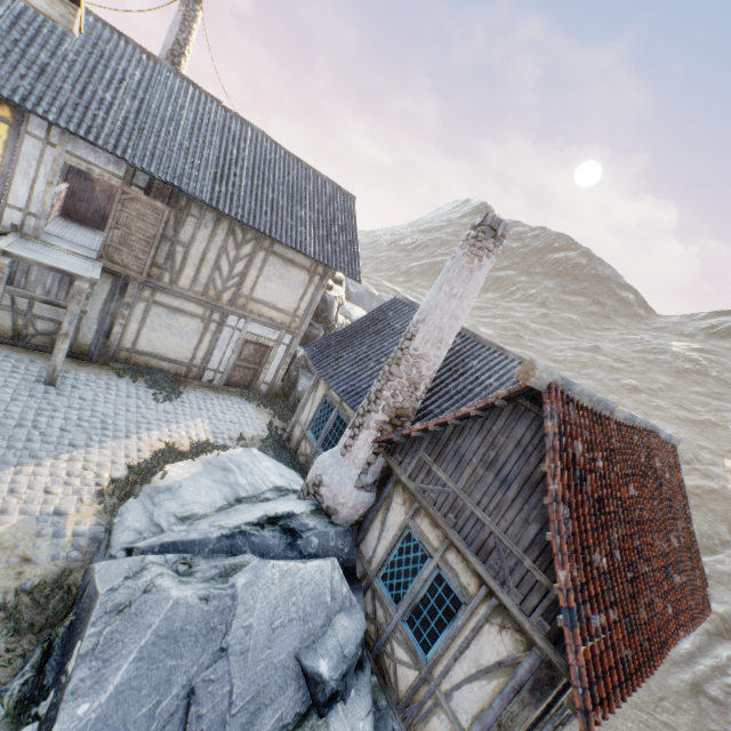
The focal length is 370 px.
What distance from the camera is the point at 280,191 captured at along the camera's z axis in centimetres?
1264

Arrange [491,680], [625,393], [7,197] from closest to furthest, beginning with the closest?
1. [491,680]
2. [7,197]
3. [625,393]

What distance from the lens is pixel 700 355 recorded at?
6900 centimetres

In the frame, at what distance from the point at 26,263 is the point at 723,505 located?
4967 cm

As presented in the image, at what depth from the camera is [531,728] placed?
480 centimetres

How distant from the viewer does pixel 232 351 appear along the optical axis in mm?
13188

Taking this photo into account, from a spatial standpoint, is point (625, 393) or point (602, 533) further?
point (625, 393)

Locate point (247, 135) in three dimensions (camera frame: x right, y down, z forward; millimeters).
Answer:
(-4078, -7940, 12609)

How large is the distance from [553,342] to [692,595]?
2683 inches

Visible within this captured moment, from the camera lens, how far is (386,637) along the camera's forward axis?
650cm

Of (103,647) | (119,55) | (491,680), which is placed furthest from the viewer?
(119,55)

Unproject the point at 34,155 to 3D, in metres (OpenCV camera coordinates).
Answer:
(-7.89, -5.00, 8.73)

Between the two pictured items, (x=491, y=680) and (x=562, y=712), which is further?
(x=562, y=712)

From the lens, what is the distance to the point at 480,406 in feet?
18.9

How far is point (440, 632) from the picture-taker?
19.1 feet

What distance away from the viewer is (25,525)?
19.6 ft

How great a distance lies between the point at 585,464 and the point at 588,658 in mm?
2366

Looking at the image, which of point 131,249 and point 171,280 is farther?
point 171,280

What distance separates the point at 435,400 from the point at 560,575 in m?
4.65

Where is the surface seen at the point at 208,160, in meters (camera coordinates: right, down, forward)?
(-4.68, -6.10, 10.88)

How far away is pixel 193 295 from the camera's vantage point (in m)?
11.7

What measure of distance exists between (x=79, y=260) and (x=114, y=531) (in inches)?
283

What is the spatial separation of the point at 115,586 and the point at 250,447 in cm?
645
